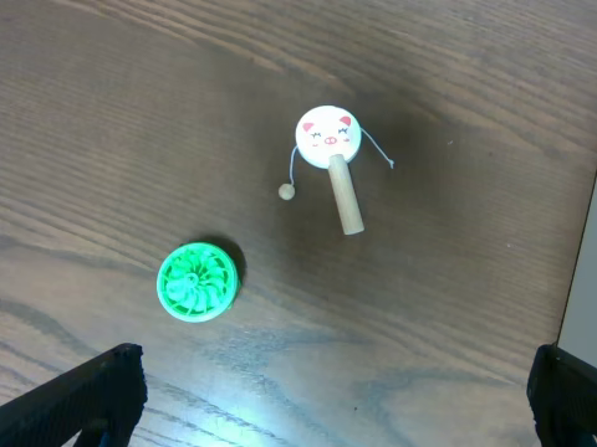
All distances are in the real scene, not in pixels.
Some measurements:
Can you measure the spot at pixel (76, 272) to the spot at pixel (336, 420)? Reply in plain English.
About 0.209 metres.
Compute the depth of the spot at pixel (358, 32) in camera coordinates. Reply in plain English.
Maybe 0.336 metres.
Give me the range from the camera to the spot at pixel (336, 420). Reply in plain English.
The depth is 0.274 metres.
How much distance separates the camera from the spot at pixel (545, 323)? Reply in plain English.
Depth: 0.284 metres.
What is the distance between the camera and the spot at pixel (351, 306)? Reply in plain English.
It's about 0.290 metres away.
